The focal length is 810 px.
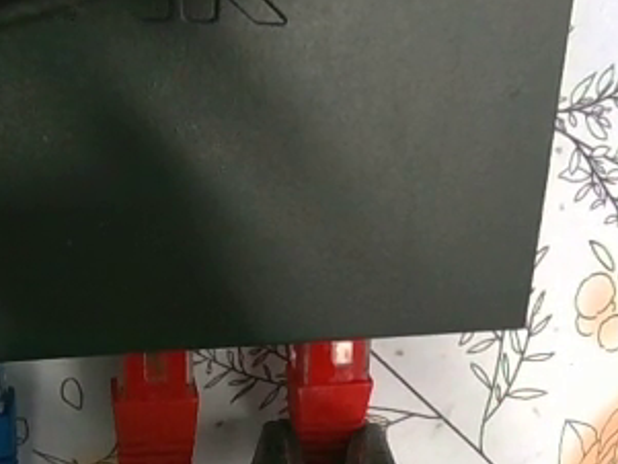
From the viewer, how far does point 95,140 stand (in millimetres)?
101

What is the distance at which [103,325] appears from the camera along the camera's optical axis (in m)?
0.109

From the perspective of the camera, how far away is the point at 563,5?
0.110 m

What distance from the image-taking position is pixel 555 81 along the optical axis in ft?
0.372

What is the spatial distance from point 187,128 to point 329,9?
0.075 feet

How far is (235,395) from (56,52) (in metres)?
0.072

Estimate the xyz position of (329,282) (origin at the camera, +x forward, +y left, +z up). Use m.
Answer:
(0.115, -0.003, -0.007)

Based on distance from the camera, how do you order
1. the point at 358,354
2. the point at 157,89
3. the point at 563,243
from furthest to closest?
1. the point at 563,243
2. the point at 358,354
3. the point at 157,89

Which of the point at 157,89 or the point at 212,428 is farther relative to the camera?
the point at 212,428

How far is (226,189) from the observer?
0.107 metres

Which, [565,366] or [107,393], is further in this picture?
[565,366]

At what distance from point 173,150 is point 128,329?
0.083 feet

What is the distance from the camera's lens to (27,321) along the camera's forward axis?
106mm

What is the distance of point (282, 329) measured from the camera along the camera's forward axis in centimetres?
11.6

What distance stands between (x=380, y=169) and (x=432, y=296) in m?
0.022

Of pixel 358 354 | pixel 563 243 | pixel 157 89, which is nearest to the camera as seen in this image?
pixel 157 89

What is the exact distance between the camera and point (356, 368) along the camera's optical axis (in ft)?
0.431

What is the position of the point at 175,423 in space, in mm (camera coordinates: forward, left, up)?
(129, 22, -31)

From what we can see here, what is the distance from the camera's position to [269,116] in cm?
10.5

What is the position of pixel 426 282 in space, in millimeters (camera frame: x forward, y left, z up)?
(119, -17, -8)

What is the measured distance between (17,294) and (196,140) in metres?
0.030

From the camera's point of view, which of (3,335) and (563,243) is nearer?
(3,335)

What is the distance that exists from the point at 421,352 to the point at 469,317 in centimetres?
3.2
